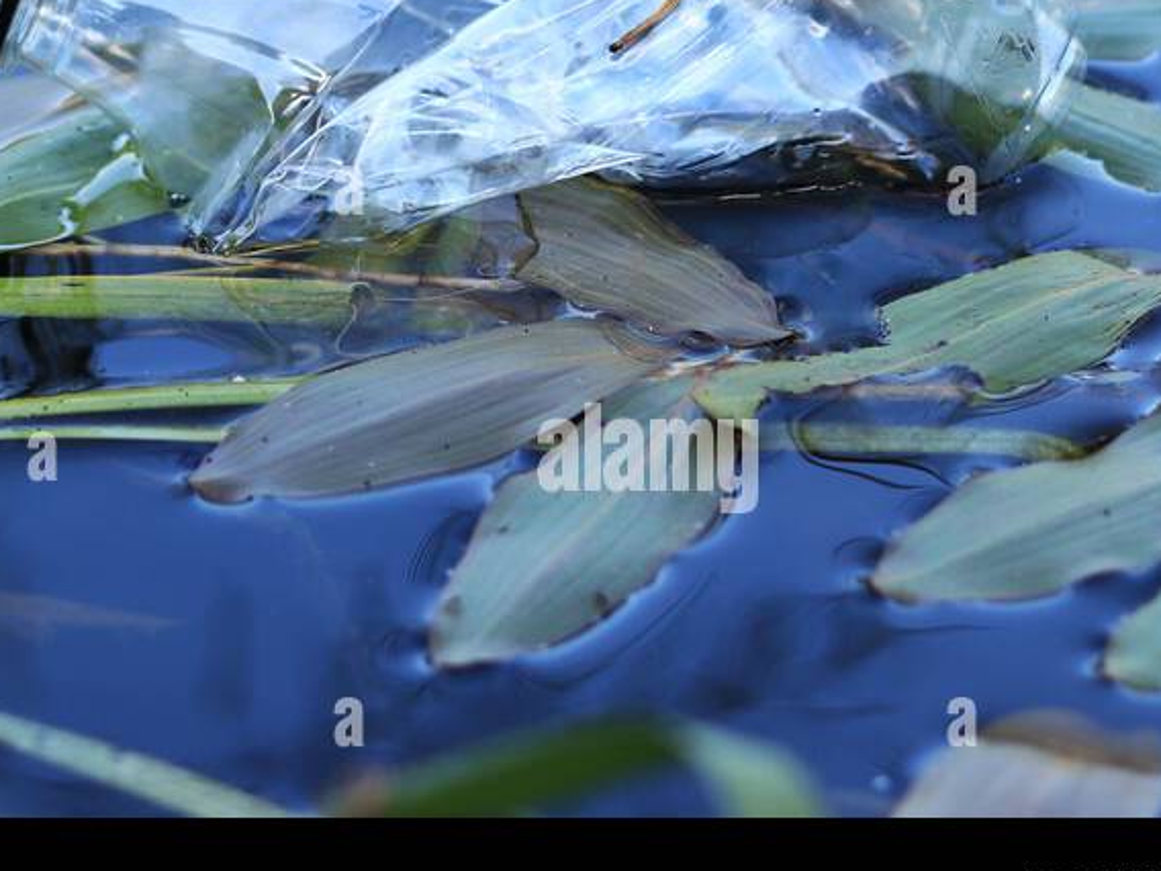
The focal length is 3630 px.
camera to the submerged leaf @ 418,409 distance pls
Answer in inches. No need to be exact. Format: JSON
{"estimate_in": 23}

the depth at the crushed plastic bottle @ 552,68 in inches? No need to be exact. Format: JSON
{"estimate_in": 25}

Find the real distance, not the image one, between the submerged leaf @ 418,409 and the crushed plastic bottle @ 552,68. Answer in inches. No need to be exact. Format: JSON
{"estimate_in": 3}

